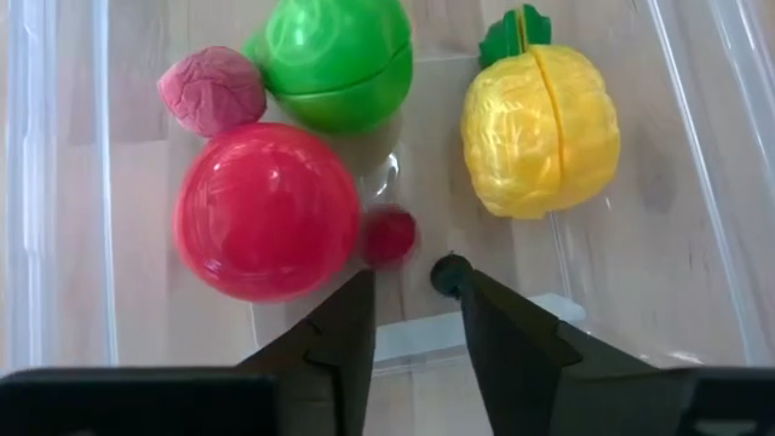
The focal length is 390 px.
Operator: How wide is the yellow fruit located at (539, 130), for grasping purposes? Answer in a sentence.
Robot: I'd put it at 5.3 cm.
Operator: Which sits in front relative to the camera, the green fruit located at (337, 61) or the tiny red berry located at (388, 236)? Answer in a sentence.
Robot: The green fruit is in front.
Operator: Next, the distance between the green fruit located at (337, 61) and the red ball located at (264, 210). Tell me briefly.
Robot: Around 4.7 cm, point to point.
